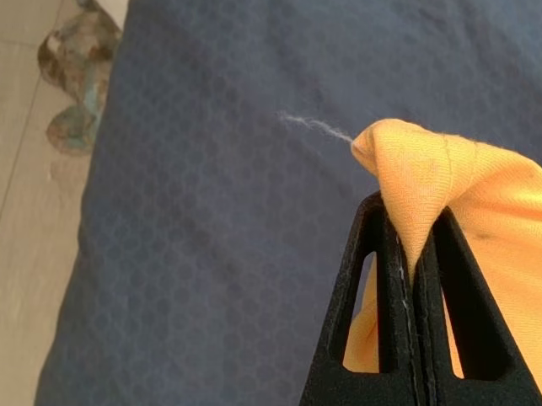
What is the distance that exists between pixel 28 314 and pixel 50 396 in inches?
22.38

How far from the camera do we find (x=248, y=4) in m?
0.236

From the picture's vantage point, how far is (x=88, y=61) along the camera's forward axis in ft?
2.588

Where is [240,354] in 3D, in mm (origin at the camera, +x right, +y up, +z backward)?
(-10, -55, -200)

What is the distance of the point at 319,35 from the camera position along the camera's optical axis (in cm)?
23.2

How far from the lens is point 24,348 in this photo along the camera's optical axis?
2.379ft

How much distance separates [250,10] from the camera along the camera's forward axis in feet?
0.773

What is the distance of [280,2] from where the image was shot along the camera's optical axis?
235 millimetres

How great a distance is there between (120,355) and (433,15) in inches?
7.38

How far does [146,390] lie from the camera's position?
0.200 metres

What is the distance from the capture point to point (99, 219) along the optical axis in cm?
22.4

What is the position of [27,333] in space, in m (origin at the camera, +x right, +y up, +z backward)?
(-0.299, -0.164, -0.729)

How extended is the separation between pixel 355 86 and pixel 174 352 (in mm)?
126

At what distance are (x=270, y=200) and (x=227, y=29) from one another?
0.076m

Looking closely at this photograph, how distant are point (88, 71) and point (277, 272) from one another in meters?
0.660

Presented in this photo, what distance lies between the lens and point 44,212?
0.758 metres

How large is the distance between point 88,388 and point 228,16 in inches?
6.11

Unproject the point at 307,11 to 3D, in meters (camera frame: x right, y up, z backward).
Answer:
(0.016, 0.080, -0.234)
